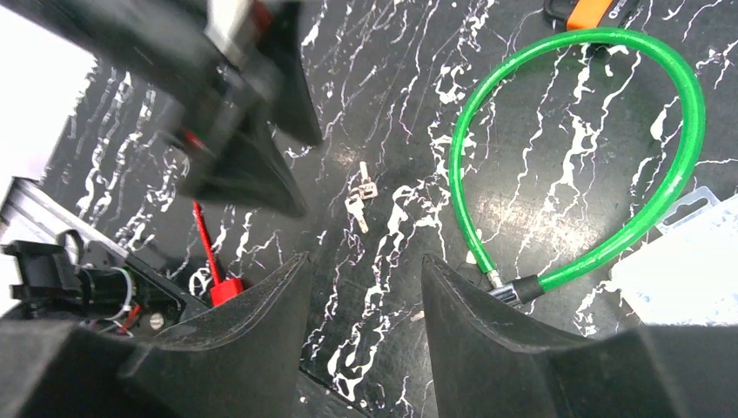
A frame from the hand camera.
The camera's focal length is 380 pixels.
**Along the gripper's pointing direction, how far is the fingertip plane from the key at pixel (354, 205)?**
Estimated 180 millimetres.

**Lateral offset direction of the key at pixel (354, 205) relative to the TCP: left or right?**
I'd say left.

